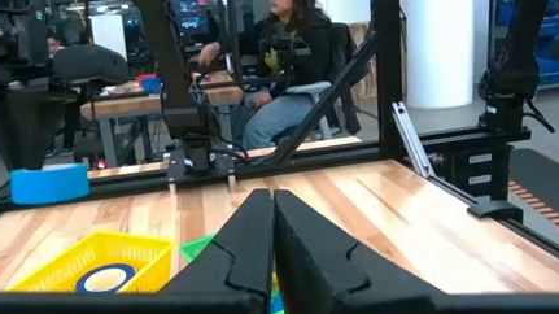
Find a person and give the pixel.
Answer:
[292, 39]

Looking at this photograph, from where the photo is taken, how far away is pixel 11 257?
1.773 feet

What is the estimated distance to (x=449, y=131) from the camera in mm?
883

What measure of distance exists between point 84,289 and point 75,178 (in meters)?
0.14

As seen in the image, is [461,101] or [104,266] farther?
[461,101]

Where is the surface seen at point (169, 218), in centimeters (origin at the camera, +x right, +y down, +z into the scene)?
(-16.9, 9.4, 63.3)

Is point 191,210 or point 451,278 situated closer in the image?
point 451,278

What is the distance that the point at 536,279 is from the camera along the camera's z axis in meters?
0.44

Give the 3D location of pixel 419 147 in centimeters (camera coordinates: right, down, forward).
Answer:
(23.7, -1.8, 74.8)

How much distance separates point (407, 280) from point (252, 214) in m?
0.03

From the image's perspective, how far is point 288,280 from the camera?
3.48 inches

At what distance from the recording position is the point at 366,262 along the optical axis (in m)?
0.07

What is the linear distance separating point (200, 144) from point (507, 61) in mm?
583

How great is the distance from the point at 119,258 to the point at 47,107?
0.665 feet

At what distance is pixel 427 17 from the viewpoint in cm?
397.9

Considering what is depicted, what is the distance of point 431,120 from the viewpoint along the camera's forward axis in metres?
3.89

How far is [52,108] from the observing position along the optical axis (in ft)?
1.12

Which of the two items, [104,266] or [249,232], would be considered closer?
[249,232]
